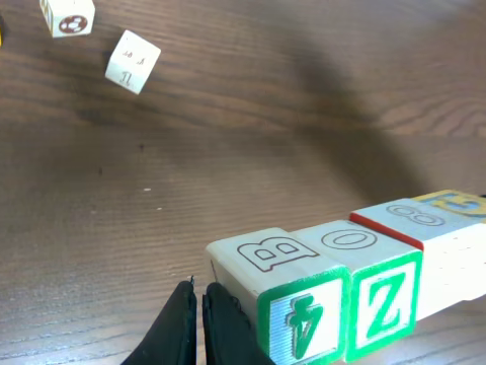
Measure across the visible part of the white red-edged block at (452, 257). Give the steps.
Real span ~ 4.2 cm
Edge pixels: (429, 194), (468, 299)
Span in pixels = sqrt((468 - 429)**2 + (299 - 194)**2) = 112 px
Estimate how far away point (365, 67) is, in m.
0.412
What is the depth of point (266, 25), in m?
0.353
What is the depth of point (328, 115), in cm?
36.5
